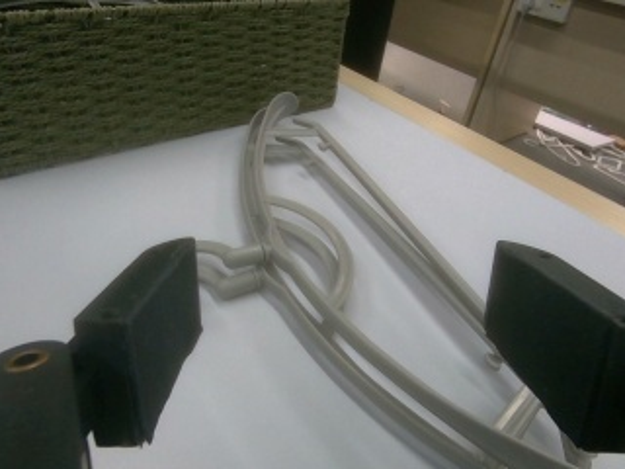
Q1. So which is further, the spot at pixel [309, 51] or the spot at pixel [75, 350]?
A1. the spot at pixel [309, 51]

Q2. What's the distance between the spot at pixel [368, 239] and the spot at pixel [356, 32]?
A2. 130.4 centimeters

Q3. What's the distance to the spot at pixel [622, 346] from the camera position?
A3. 6.7 centimeters

Q4. Depth of the spot at pixel [233, 215] from the viewer?
A4. 33.3 centimeters

Q5. depth of the spot at pixel [356, 32]
A5. 143.2 centimeters

Q6. What's the camera's distance to the spot at pixel [438, 83]?
A6. 207.3 centimeters

Q7. Depth of the spot at pixel [368, 239] from the viewer?
A7. 32.7 centimeters

